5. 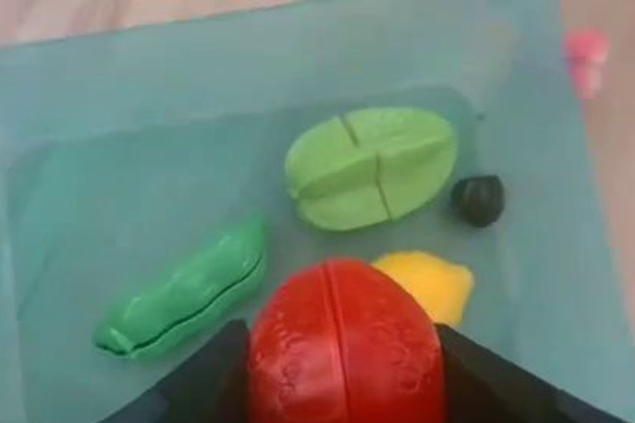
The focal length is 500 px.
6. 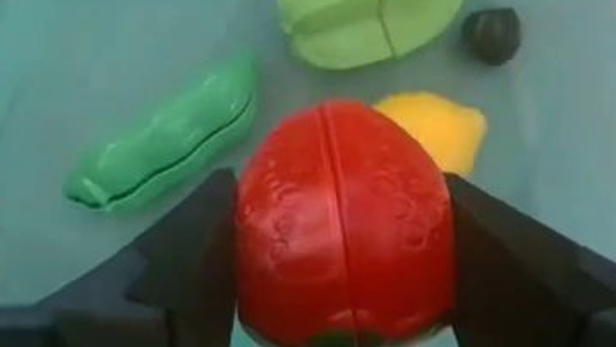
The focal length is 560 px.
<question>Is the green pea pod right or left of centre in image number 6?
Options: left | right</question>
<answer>left</answer>
